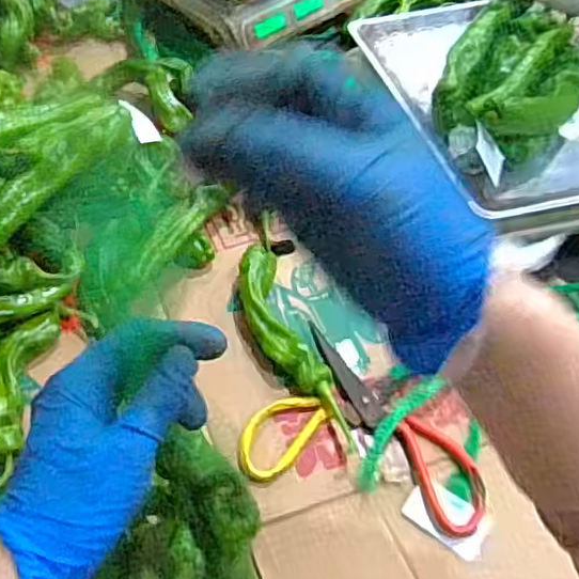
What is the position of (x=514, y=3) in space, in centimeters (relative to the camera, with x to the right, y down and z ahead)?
(25.1, -33.8, 77.9)

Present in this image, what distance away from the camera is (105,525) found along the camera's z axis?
0.932 ft

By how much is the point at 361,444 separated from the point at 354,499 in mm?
47

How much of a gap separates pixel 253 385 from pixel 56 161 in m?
0.298

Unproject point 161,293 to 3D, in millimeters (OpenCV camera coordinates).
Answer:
(-148, 1, 712)

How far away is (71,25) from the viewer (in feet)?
2.985

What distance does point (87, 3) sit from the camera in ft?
3.130

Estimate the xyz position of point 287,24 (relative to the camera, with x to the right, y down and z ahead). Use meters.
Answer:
(-0.008, -0.391, 0.917)

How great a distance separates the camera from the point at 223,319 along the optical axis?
70.0 cm

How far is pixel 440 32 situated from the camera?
2.788 feet

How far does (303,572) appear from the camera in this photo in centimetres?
59.1

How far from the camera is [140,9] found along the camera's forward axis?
911mm

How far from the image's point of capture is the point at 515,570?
0.602 metres

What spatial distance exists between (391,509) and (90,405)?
396 mm

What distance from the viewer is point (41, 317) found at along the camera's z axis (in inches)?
24.74
